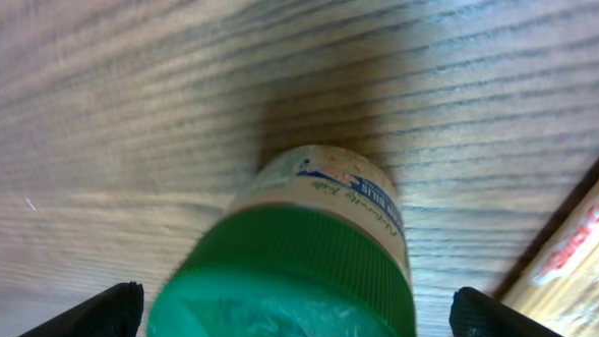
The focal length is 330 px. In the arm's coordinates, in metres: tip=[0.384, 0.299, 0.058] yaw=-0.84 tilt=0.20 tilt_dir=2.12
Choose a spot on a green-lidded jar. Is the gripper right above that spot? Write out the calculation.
Green-lidded jar: pixel (286, 294)
Spot straight below the gripper: (323, 206)
Error right in the picture ≈ 0.002 m
Error up in the picture ≈ 0.021 m, ignoring height (the point only appears below the landing spot because of the viewpoint)
Picture right, in the arm's axes = (cos(yaw), sin(yaw)) = (cos(-0.84), sin(-0.84)) = (0.667, -0.745)
Picture up, in the arm's axes = (-sin(yaw), cos(yaw)) = (0.745, 0.667)
Move = error right × picture right + error up × picture up = 0.002 × (0.667, -0.745) + 0.021 × (0.745, 0.667) = (0.017, 0.013) m
New position = tip + move = (0.384, 0.299) + (0.017, 0.013) = (0.401, 0.312) m
Distance to move = √(0.017² + 0.013²) = 0.021 m
Lined up (within 0.02 m)? 0.021 ≥ 0.02, so no
